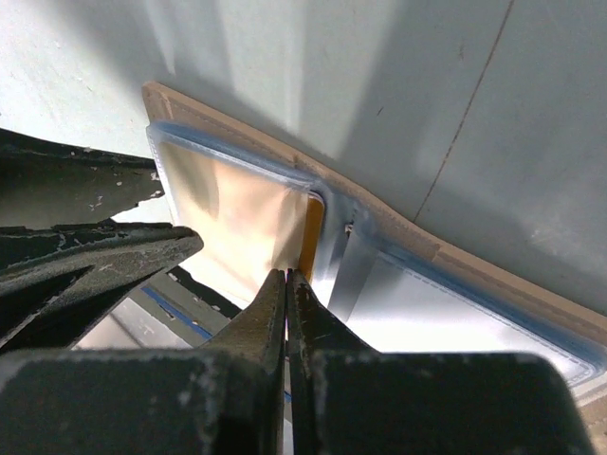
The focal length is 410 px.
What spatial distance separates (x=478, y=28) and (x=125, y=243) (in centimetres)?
9.7

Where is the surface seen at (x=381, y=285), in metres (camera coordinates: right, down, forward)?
(0.020, 0.015, 0.106)

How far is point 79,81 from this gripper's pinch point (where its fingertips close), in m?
0.112

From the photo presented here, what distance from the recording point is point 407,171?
0.092 metres

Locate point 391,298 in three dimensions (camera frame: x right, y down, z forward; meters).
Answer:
(0.023, 0.018, 0.107)

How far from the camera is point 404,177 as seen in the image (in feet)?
0.309

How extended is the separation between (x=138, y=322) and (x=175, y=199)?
0.338 meters

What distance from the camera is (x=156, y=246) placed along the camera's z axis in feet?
0.392

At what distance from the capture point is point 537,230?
0.083 m

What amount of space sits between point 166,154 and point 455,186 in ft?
0.290

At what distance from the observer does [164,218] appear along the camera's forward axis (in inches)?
7.88

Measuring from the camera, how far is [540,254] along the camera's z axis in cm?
8.7

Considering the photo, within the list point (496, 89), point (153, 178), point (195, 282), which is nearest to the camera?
point (496, 89)

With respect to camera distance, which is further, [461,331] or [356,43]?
[461,331]

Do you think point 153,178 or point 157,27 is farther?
point 153,178

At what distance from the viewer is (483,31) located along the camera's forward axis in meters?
0.065

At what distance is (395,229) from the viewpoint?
102 millimetres

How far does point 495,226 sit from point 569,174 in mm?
19

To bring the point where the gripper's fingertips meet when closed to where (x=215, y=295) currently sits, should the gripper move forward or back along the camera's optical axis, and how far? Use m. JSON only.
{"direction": "forward", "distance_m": 0.084}

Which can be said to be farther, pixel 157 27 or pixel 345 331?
pixel 157 27

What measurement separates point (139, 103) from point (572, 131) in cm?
12.9

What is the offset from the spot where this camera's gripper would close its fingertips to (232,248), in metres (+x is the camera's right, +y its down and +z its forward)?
(-0.020, -0.010, 0.001)

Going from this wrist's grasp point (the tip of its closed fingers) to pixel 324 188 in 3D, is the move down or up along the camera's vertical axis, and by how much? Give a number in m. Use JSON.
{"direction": "up", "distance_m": 0.028}

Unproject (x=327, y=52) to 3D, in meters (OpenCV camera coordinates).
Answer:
(0.005, -0.036, 0.084)

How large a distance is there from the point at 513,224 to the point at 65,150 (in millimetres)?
121

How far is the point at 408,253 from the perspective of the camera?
9.9 centimetres

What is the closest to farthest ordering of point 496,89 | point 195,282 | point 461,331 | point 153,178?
point 496,89 < point 461,331 < point 153,178 < point 195,282
